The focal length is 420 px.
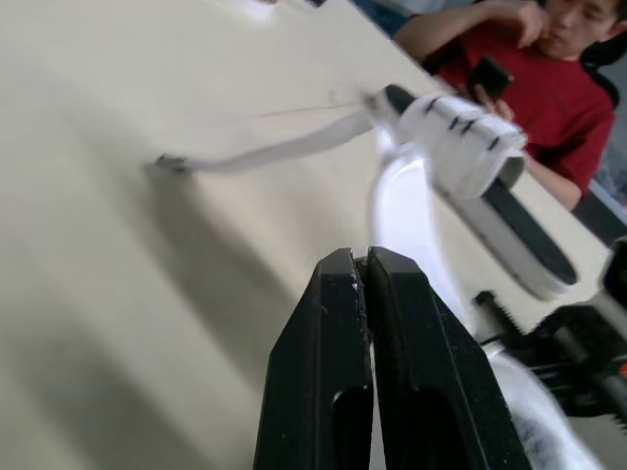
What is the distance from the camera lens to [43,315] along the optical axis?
145 mm

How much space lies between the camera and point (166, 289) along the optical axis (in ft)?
0.580

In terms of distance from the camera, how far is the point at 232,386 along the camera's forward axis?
16.6cm

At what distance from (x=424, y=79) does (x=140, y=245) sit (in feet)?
1.839

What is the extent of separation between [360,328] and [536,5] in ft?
3.574

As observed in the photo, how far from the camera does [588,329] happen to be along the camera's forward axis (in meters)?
0.219

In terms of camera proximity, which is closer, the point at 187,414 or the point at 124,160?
the point at 187,414

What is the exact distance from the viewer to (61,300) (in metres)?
0.151

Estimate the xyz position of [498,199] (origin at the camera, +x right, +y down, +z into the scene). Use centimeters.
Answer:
(17.4, -3.3, 39.2)

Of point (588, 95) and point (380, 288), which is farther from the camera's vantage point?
point (588, 95)

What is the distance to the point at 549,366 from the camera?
0.216 meters

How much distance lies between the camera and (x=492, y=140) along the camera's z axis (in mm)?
375

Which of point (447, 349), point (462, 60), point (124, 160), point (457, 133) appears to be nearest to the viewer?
point (447, 349)

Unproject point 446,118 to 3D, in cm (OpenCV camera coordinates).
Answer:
(12.4, -10.8, 38.9)

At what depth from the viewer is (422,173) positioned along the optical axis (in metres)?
0.163

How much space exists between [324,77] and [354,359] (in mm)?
395

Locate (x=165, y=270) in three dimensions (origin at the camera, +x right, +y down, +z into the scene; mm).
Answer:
(-63, 15, 182)

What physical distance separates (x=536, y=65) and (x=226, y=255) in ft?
3.309

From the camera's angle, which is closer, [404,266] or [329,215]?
[404,266]

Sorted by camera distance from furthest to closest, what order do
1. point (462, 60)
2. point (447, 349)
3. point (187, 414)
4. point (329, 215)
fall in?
1. point (462, 60)
2. point (329, 215)
3. point (187, 414)
4. point (447, 349)

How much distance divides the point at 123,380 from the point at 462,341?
0.124 metres

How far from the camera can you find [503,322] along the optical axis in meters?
0.264

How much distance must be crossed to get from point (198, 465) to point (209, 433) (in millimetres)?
11
